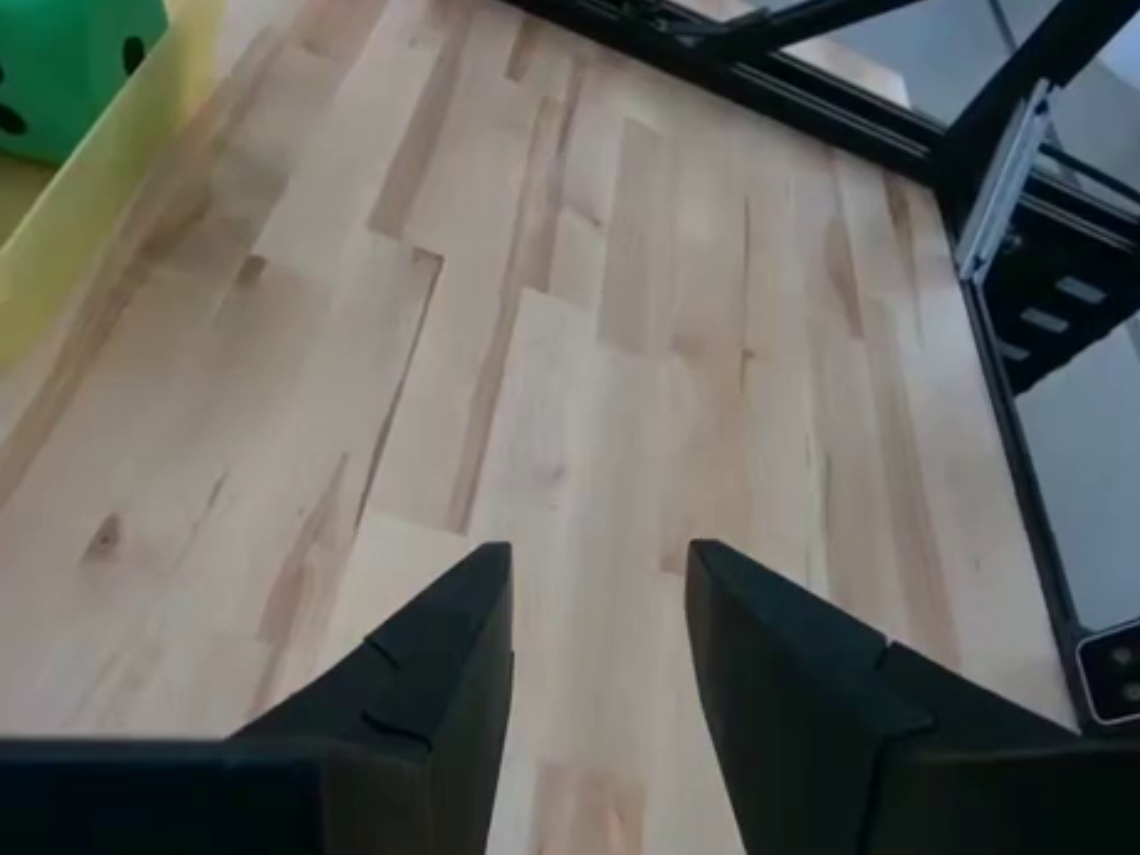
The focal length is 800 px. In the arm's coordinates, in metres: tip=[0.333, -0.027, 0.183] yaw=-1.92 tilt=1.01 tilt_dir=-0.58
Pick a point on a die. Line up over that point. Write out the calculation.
Die: at (23, 48)
Going straight down, the gripper lands at: (366, 815)
Gap right in the image: about -0.174 m
Gap up in the image: about 0.246 m
Image right, in the arm's axes = (cos(yaw), sin(yaw)) = (cos(-1.92), sin(-1.92)) = (-0.342, -0.940)
Image up, in the arm's axes = (-sin(yaw), cos(yaw)) = (0.940, -0.342)
Move = gap right * image right + gap up * image up = -0.174 * (-0.342, -0.940) + 0.246 * (0.940, -0.342) = (0.291, 0.079) m
Goal = tip + move = (0.333, -0.027) + (0.291, 0.079) = (0.624, 0.052) m
Distance to move = sqrt(0.291^2 + 0.079^2) = 0.302 m
Lined up already (within 0.02 m)? 0.302 >= 0.02, so no
